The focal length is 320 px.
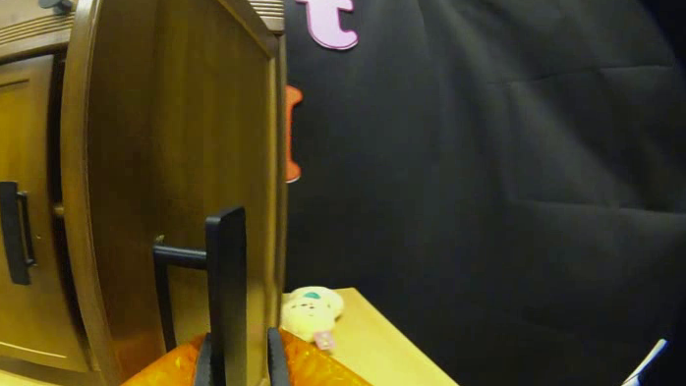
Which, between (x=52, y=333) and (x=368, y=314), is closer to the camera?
(x=52, y=333)

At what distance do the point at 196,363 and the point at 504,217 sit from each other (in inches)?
36.68

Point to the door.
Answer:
(186, 133)

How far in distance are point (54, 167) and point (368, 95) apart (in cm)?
87.1

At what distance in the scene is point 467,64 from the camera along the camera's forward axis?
92.1 centimetres

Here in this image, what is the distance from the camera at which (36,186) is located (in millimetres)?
240

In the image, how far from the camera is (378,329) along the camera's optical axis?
719 millimetres

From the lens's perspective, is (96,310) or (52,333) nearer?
(96,310)

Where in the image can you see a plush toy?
(312, 311)

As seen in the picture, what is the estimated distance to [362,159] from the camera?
96.8 cm

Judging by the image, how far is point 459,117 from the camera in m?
0.97

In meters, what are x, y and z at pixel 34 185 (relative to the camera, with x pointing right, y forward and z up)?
(-0.358, 0.239, 0.014)

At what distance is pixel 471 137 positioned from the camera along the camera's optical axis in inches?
37.19

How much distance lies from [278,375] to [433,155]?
1.01 meters

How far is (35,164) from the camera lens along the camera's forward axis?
0.24m

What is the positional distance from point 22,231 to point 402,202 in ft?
3.20

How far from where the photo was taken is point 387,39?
957 millimetres

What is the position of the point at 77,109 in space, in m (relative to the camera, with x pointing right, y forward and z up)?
(-0.097, 0.083, 0.039)

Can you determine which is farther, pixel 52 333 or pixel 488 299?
pixel 488 299
